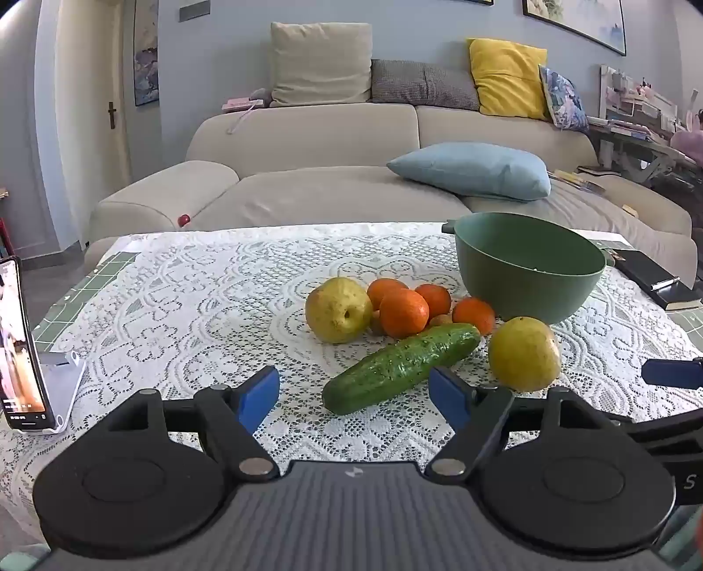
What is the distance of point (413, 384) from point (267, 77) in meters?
1.525

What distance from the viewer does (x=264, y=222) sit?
0.685 m

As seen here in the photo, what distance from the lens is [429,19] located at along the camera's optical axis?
111.1 centimetres

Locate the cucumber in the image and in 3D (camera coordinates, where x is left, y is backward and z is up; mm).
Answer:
(402, 368), at (-38, -248, -57)

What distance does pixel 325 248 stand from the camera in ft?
1.735

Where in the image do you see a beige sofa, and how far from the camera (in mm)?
(308,145), 1225 mm

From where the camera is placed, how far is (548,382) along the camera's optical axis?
234 millimetres

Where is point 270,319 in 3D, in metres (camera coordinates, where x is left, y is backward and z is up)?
(0.094, -0.364, -0.028)

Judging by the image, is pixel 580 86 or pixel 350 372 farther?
pixel 580 86

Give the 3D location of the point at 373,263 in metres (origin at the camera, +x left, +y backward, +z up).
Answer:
(-0.029, -0.479, 0.045)

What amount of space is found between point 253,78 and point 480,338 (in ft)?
5.016

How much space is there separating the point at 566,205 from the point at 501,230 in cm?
55.6

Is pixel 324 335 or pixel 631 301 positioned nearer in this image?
pixel 324 335

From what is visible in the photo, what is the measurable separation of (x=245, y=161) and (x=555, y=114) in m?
1.441

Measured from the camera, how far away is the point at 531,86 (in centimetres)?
116.5

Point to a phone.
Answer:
(20,347)

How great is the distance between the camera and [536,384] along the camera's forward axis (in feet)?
0.768

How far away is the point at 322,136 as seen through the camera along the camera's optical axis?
1.220 metres

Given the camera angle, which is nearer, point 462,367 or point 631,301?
point 462,367

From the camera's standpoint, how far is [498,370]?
25.1 cm
